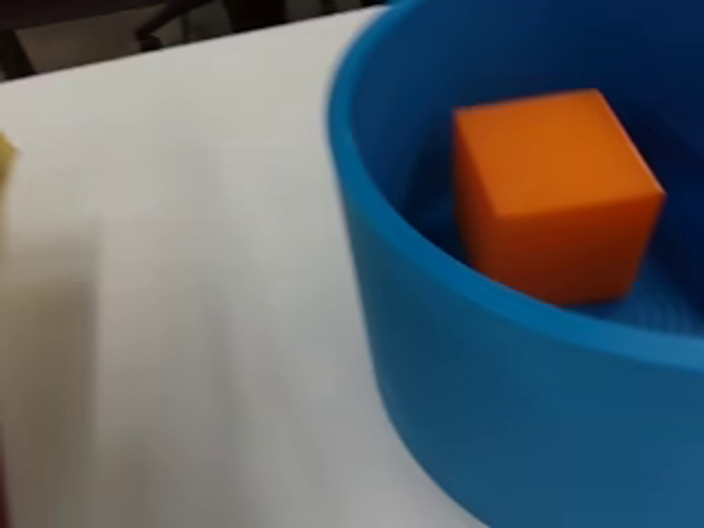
What distance is the point at x=73, y=289 from the camera at?
Approximately 28.4 centimeters
What's the z-distance of the point at x=18, y=232 from the camera?
Approximately 31.1 centimeters
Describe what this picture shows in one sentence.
An orange cube sits inside a round blue container on a white tabletop, with a dark, blurry background at the top left.
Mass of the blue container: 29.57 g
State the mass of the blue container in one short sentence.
The blue container has a mass of 29.57 g.
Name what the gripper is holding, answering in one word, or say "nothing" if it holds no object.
Nothing
Depth to the point at x=423, y=348, please.
Approximately 16.5 centimeters
Which sits in front relative to the camera, the point at x=315, y=370 or the orange cube near x=557, y=188?
The orange cube near x=557, y=188
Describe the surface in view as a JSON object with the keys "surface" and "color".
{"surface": "tabletop", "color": "white"}
